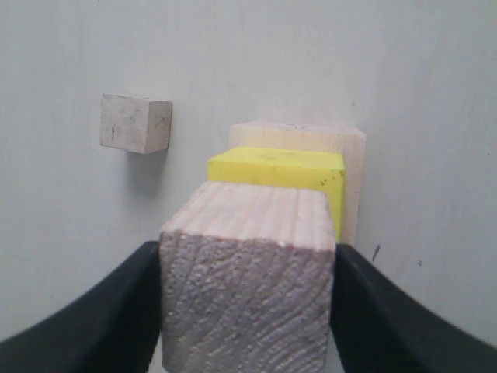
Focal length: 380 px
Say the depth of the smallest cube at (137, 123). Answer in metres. Around 0.282 metres
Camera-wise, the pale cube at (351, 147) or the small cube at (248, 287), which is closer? The small cube
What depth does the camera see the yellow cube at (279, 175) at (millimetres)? Around 162 millimetres
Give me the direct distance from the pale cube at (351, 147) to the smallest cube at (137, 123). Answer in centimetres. Around 15.6 centimetres
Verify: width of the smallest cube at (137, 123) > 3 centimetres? Yes
